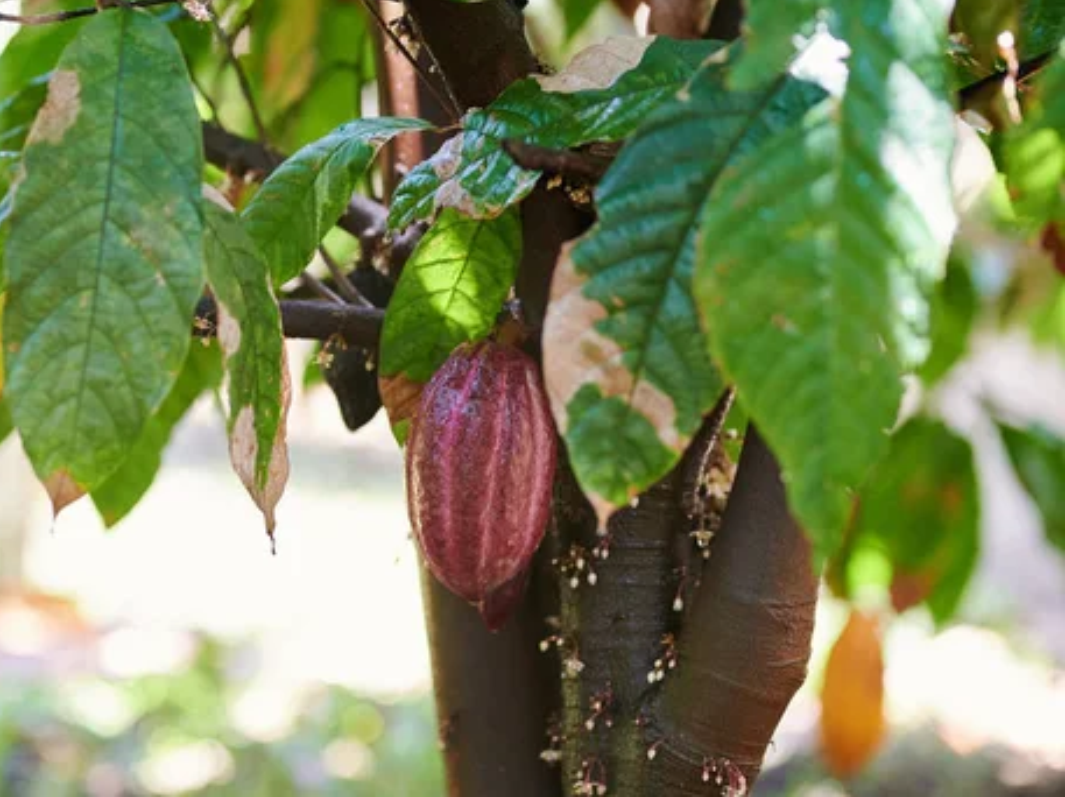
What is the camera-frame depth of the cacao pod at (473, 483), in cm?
220.5
